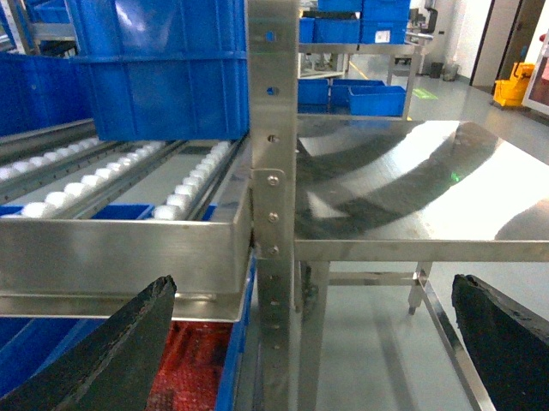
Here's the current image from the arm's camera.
Point to a rack post. If it isn't there, say none.

(273, 171)

What depth does the camera see the point at (203, 240) at? (Unit: centimeters) No need to be exact. Say it as you would aloud.

Thirty centimetres.

Which of the point at (260, 157) and the point at (123, 281) is at the greater distance from the camera?

The point at (260, 157).

